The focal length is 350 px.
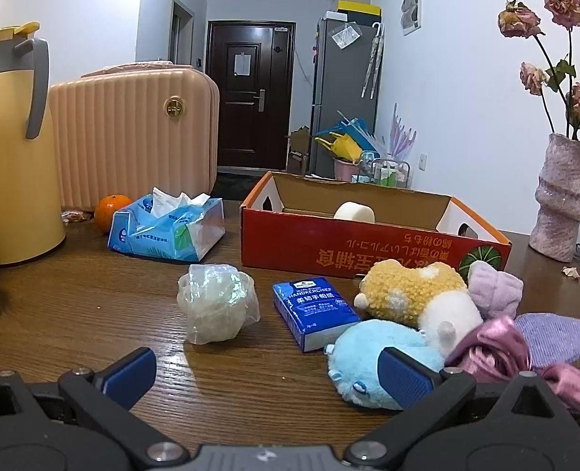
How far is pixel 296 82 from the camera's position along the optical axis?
4.40 m

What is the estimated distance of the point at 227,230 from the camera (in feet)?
1.67

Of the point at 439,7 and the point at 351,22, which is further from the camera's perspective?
the point at 351,22

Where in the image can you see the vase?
[565, 201]

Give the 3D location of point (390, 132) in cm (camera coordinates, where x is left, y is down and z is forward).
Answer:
(-76.6, -79.5, 251.0)

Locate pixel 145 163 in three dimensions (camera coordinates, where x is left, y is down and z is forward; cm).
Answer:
(21.8, -11.4, 49.3)

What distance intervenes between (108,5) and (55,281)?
9.424 ft

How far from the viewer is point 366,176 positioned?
219.9cm

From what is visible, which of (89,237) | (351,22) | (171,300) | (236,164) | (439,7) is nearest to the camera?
(171,300)

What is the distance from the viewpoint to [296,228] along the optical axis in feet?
1.24

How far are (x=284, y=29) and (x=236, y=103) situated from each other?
1.26 meters

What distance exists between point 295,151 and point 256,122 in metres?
0.79

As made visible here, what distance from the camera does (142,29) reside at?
229.0cm

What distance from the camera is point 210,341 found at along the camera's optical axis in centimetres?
25.9

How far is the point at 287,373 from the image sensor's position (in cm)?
24.6

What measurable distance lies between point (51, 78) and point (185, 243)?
3.01 metres

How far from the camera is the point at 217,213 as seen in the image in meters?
0.46

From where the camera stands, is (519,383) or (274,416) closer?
(519,383)
